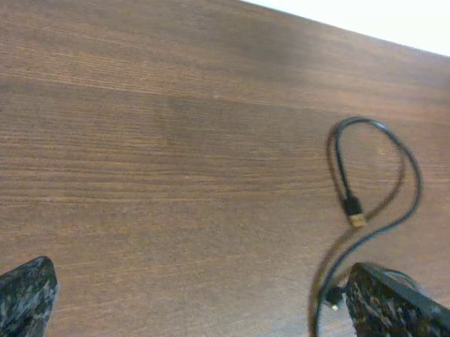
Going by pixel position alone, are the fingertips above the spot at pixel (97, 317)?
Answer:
yes
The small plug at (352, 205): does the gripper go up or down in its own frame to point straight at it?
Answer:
down
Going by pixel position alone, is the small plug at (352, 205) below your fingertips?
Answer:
no
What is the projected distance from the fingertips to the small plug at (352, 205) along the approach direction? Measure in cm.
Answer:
roughly 22.1 centimetres
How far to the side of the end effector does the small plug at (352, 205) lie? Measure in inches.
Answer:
6.5 inches to the right
